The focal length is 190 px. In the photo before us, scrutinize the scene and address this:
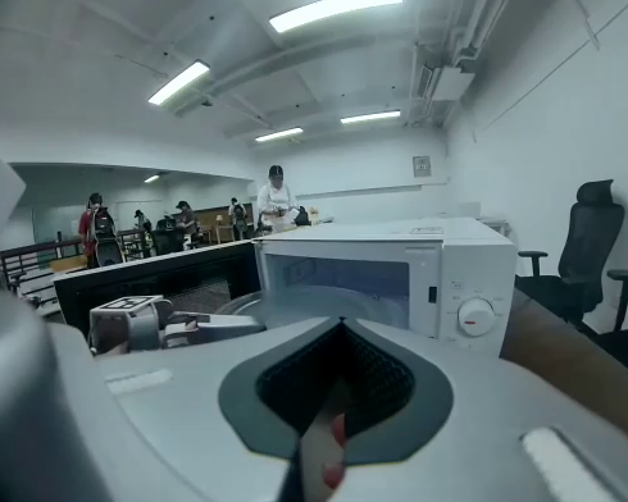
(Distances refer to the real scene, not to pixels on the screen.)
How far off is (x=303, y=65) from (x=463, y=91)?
2.685 metres

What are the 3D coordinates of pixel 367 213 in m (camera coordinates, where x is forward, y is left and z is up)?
(4.945, -1.407, 1.001)

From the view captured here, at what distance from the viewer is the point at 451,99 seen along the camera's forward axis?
7.122ft

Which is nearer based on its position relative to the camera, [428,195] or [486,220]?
[486,220]

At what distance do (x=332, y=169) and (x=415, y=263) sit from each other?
526.4 centimetres

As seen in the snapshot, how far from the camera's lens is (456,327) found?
0.611ft

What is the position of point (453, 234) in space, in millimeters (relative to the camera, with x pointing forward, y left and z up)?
(212, -179, 17)

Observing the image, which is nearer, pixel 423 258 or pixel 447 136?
pixel 423 258

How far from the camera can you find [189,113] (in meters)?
3.360

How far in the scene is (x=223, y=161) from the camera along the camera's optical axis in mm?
4905

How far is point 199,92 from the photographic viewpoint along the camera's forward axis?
266.1 cm

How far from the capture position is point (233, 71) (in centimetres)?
237.9

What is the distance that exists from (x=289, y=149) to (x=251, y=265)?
19.082ft

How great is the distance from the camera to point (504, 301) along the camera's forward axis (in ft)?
0.484

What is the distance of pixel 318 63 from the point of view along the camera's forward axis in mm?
2341

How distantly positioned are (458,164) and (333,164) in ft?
10.286

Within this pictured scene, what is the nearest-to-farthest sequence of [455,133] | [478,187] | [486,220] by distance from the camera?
[486,220]
[478,187]
[455,133]

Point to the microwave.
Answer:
(376, 277)
